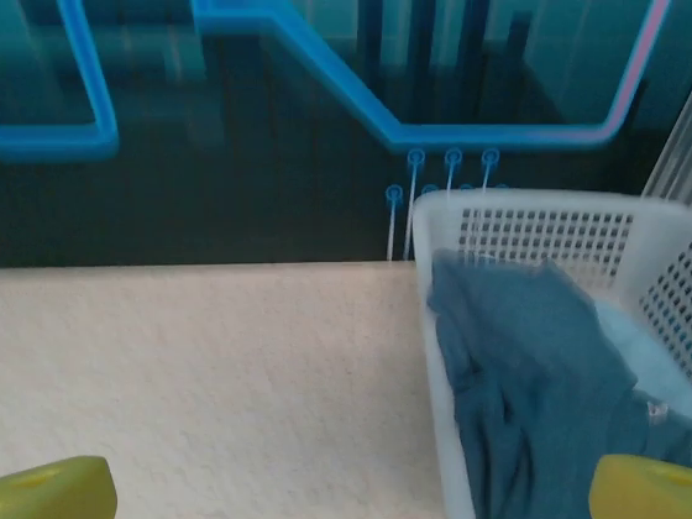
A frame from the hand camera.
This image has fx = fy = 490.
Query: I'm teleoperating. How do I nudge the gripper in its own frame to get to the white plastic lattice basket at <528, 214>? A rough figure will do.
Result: 17 centimetres right, 6 centimetres down and 38 centimetres forward
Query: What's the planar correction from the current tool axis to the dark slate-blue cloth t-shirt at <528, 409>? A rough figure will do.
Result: 10 centimetres right and 10 centimetres down
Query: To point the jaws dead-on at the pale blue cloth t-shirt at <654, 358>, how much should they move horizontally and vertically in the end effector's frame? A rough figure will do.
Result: 23 centimetres right and 13 centimetres down
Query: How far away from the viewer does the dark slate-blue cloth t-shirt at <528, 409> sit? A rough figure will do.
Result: 26 centimetres
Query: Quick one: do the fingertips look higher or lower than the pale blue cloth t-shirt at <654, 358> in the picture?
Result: lower
